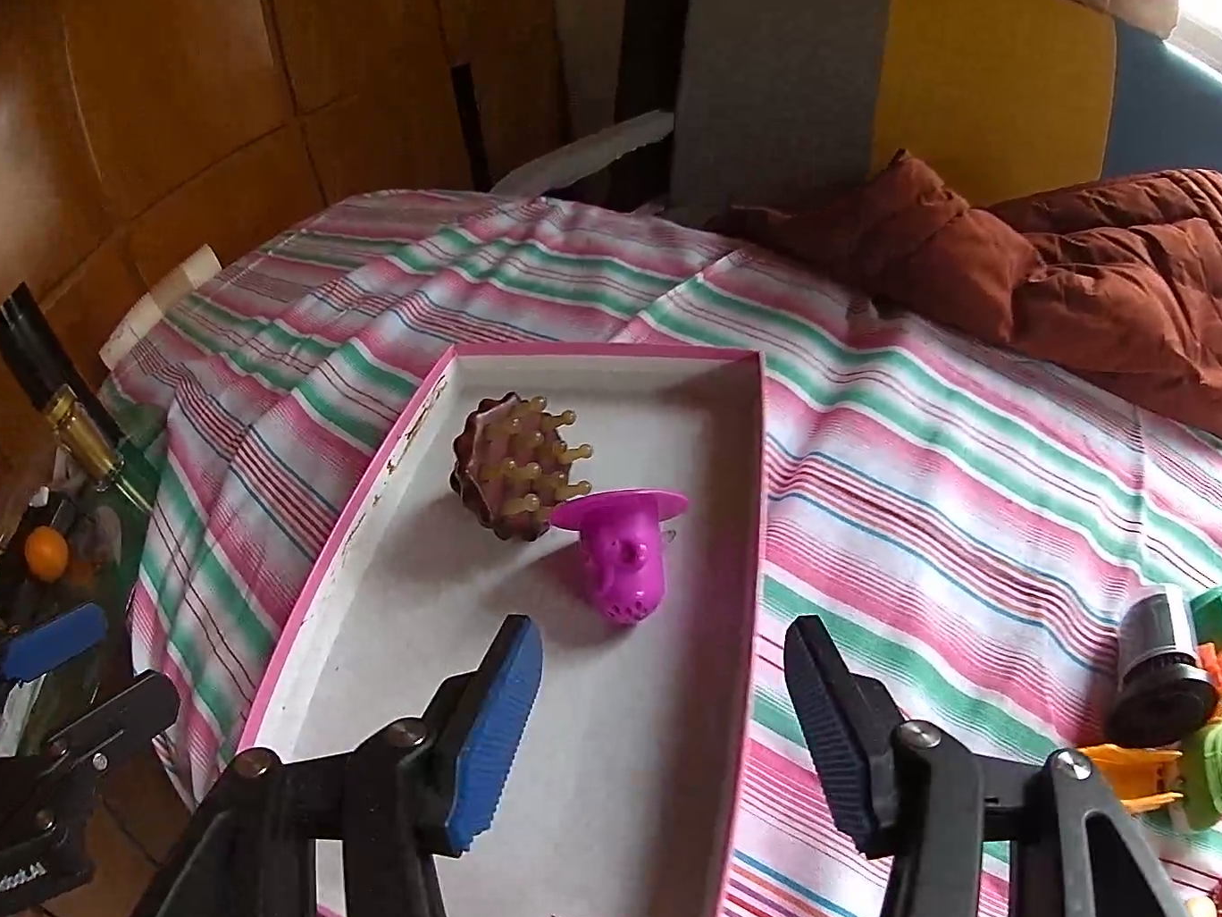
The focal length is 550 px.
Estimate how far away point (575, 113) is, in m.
1.209
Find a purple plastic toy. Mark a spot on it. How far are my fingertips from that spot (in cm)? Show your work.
Where the fingertips would meet: at (666, 630), depth ≈ 12.9 cm
Purple plastic toy: at (616, 526), depth ≈ 20.2 cm
Ahead = object depth − fingertip depth = 20.2 − 12.9 = 7.3 cm
Right of the fingertips ≈ -1.8 cm
Down from the fingertips ≈ -1.9 cm
Straight-line distance = √(ahead² + right² + down²) = √(7.3² + (-1.8)² + (-1.9)²) = 7.8 cm
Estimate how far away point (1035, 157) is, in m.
0.574
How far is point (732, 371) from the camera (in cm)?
28.7
